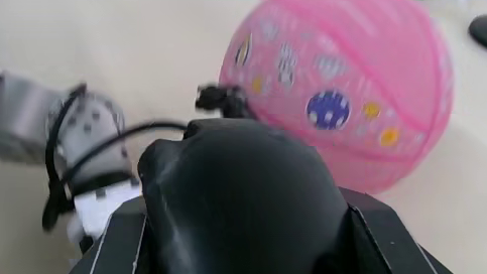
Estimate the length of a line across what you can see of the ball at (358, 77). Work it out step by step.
Actual size ≈ 15.9 cm
Opposite edges: (265, 0), (436, 142)
Size in pixels = √((436 − 265)² + (142 − 0)²) = 222 px
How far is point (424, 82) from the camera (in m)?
0.252
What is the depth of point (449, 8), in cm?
57.9
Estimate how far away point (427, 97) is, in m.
0.254
